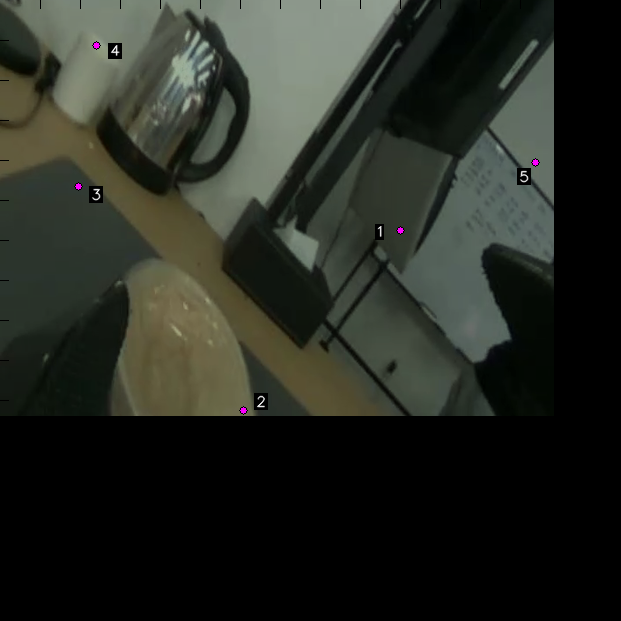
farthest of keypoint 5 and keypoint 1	keypoint 5
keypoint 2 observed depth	383 millimetres
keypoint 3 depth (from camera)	552 millimetres
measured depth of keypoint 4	661 millimetres
